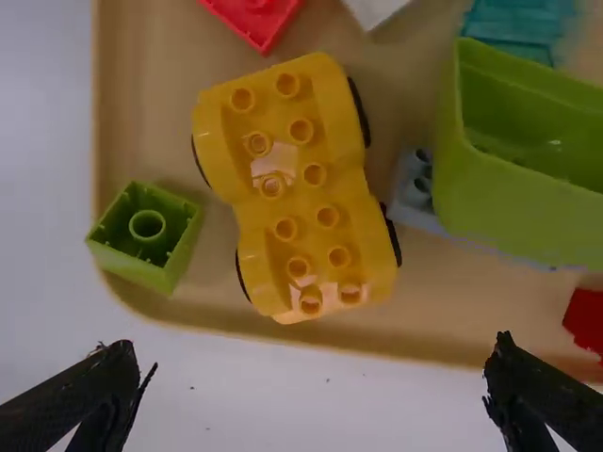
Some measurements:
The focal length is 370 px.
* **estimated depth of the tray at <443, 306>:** 17.3 centimeters
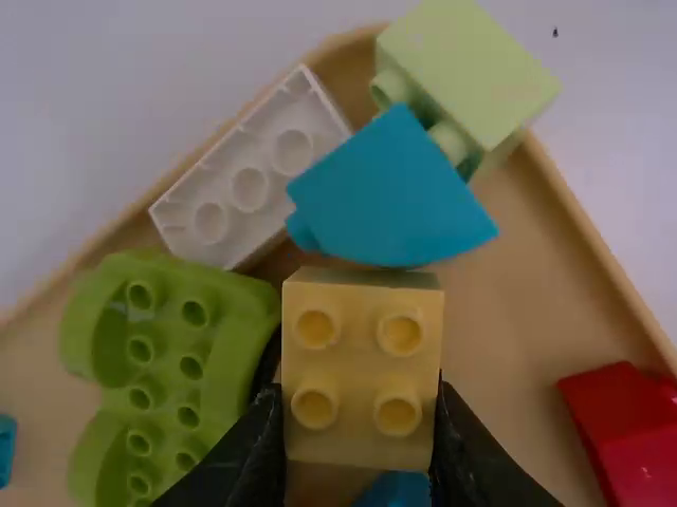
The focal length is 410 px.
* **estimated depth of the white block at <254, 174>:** 11.4 centimeters
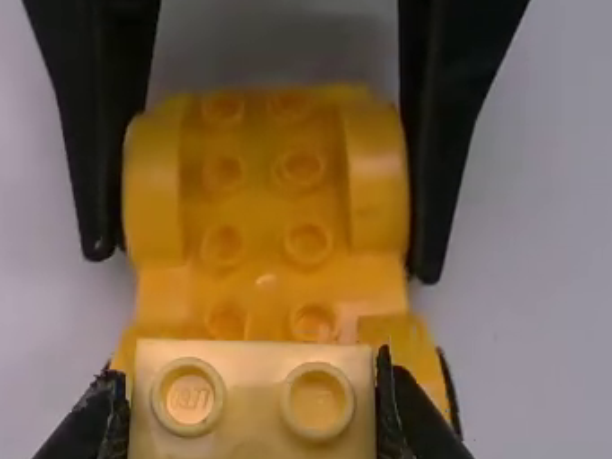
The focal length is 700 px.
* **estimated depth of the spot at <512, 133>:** 18.0 centimeters
